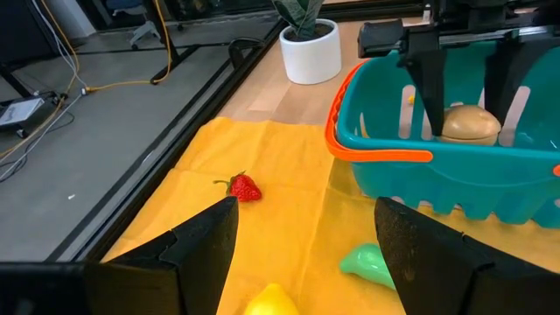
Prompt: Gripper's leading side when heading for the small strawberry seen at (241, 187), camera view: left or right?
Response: left

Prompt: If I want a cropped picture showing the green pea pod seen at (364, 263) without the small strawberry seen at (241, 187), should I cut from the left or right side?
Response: left

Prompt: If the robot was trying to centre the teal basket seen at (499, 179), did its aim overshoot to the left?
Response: yes

